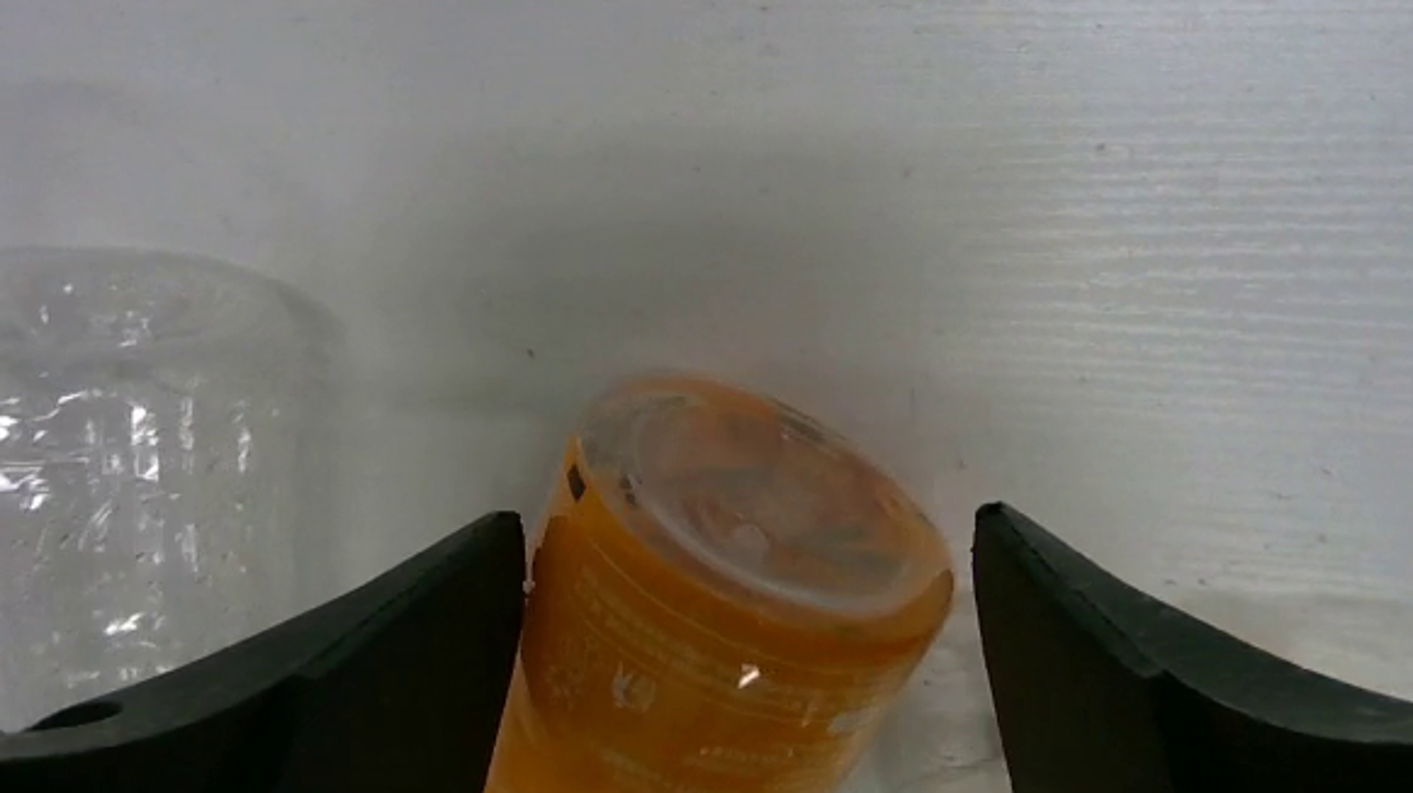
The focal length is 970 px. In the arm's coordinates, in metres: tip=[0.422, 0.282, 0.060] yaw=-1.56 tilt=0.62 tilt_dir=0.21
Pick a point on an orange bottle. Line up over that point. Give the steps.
Orange bottle: pixel (706, 665)
Going straight down, the gripper lands at: (749, 527)
Error right in the image ≈ -0.001 m
Error up in the image ≈ -0.007 m
Image right, in the arm's axes = (cos(yaw), sin(yaw)) = (cos(-1.56), sin(-1.56)) = (0.011, -1.000)
Image up, in the arm's axes = (-sin(yaw), cos(yaw)) = (1.000, 0.011)
Move = error right · image right + error up · image up = -0.001 · (0.011, -1.000) + (-0.007) · (1.000, 0.011) = (-0.007, 0.001) m
New position = tip + move = (0.422, 0.282) + (-0.007, 0.001) = (0.415, 0.283) m
Distance to move = √((-0.007)² + 0.001²) = 0.007 m
Lined up already (within 0.02 m)? 0.007 < 0.02, so yes
